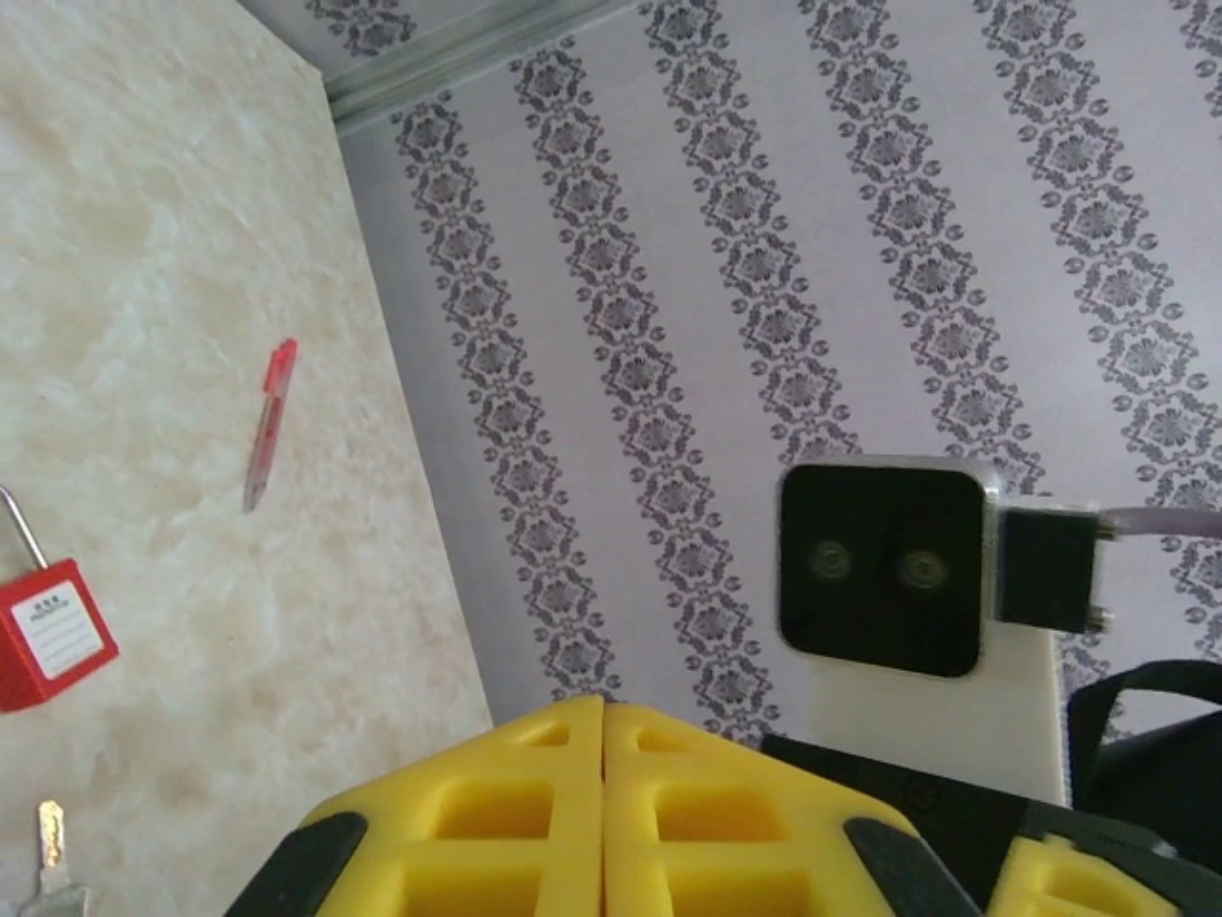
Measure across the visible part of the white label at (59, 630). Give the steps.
Actual size ≈ 3.1 cm
Edge pixels: (39, 592), (76, 663)
Size in the image = √((76 − 39)² + (663 − 592)²) = 80 px
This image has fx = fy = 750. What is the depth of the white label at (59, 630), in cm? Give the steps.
Distance from the camera = focal length × actual size ÷ size in the image = 750 × 3.1 ÷ 80 = 29.1 cm
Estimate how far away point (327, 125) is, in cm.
69.6
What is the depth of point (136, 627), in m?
0.341
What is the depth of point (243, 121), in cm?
55.6
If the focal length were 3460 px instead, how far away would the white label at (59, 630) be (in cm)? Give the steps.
Distance from the camera = focal length × actual size ÷ size in the image = 3460 × 3.1 ÷ 80 = 134.1 cm
